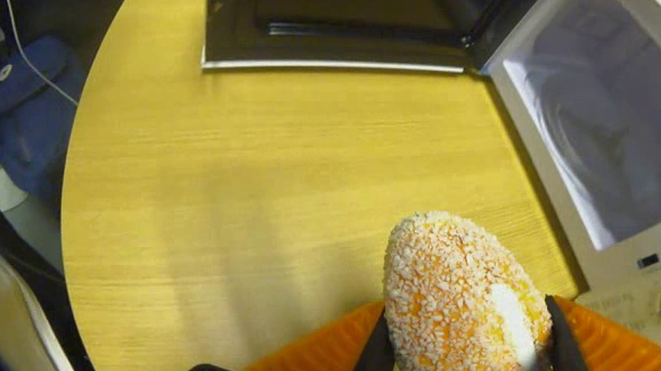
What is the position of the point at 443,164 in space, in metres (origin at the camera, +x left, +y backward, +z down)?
(-0.113, -0.351, -0.024)

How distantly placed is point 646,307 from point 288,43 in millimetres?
446

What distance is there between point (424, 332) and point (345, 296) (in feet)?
0.534

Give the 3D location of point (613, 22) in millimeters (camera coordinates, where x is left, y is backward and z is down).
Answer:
(-254, -234, -179)

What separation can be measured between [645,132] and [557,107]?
113 millimetres

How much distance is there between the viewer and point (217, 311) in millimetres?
247

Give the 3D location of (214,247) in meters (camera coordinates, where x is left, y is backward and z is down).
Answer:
(0.092, -0.271, 0.053)

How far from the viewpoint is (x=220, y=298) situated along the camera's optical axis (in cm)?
25.2

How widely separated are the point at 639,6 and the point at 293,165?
1.160ft

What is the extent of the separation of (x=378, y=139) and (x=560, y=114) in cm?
20.2

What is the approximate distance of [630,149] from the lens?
250 millimetres

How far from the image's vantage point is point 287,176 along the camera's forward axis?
31.3cm

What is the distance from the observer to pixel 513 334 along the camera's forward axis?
0.101 m

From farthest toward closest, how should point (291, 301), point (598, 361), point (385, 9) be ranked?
1. point (385, 9)
2. point (291, 301)
3. point (598, 361)

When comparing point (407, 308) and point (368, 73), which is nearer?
point (407, 308)

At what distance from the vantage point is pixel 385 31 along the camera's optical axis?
0.360 m

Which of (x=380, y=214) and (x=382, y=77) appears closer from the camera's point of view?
(x=380, y=214)

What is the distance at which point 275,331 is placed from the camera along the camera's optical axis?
0.810ft

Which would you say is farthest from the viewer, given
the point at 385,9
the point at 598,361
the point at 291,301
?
the point at 385,9

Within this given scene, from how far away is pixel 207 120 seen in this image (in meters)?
0.325

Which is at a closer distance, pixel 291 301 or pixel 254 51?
pixel 291 301

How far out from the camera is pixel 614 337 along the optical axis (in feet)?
0.284

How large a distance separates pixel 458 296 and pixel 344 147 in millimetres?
244
